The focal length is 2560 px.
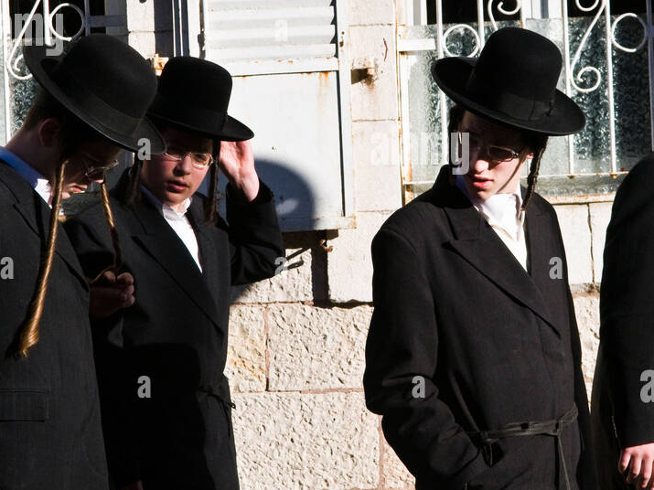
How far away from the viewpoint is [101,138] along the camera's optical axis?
663 cm

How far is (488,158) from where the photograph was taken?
7.53 metres

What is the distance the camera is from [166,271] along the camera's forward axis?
8.32 m

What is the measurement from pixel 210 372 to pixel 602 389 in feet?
4.37

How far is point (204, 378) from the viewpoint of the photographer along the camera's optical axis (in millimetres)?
8280

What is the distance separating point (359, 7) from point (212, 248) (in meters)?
2.86

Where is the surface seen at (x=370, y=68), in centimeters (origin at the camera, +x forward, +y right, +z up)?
(1130, 19, 78)

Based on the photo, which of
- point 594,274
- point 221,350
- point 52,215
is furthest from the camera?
point 594,274

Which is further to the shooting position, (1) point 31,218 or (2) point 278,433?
(2) point 278,433

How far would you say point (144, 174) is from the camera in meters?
8.67

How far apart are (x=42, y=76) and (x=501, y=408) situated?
1.58m

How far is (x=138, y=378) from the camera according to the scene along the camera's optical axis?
8060 millimetres

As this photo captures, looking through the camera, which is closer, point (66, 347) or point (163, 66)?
point (66, 347)

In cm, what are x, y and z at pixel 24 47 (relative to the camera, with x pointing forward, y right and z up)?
(1175, -138, 91)

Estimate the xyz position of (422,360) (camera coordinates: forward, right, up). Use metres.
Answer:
(7.06, 0.26, -0.32)

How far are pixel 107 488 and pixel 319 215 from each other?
4.36m

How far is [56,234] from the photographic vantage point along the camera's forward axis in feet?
21.5

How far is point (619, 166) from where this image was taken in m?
11.6

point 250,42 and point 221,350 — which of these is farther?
point 250,42

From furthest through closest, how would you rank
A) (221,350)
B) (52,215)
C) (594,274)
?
(594,274)
(221,350)
(52,215)

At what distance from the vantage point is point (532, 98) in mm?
7464

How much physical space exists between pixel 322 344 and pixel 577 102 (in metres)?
1.65

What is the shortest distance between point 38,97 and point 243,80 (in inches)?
179
